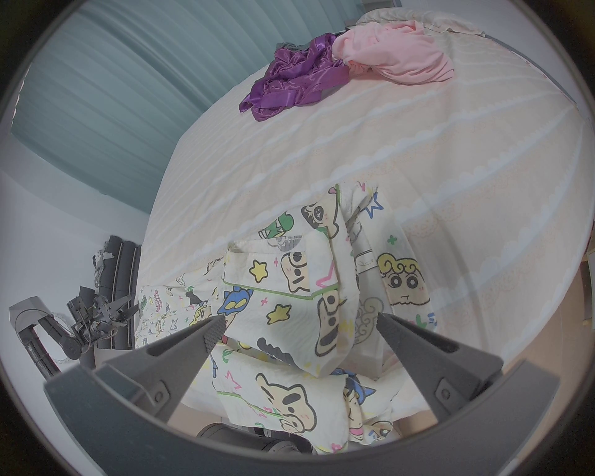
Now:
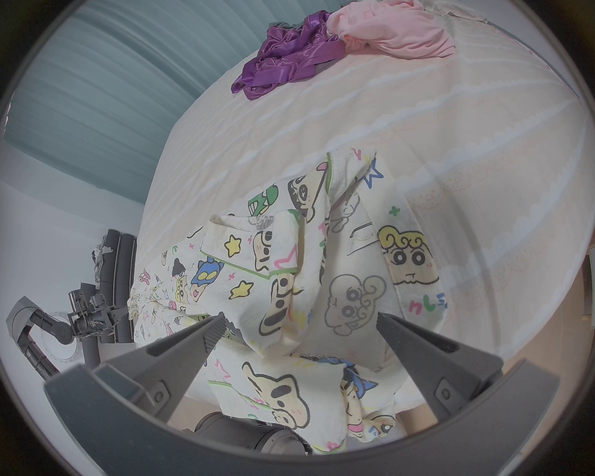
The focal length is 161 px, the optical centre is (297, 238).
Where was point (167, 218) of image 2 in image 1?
[174, 231]
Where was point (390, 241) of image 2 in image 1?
[388, 267]
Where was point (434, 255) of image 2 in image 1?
[426, 279]
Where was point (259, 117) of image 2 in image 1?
[267, 140]
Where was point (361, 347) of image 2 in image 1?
[361, 360]
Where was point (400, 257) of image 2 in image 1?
[396, 281]
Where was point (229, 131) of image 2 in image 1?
[238, 151]
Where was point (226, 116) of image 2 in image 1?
[235, 135]
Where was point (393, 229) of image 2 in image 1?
[390, 256]
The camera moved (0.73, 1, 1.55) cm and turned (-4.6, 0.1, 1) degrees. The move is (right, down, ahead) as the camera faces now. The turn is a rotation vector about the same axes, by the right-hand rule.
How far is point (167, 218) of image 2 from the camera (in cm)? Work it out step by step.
Same point in image 1: (174, 231)
Lens distortion: too large to triangulate
Depth ≈ 31.9 cm
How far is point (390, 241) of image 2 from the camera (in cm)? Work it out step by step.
Same point in image 1: (388, 267)
Lens distortion: too large to triangulate
Depth ≈ 10.2 cm
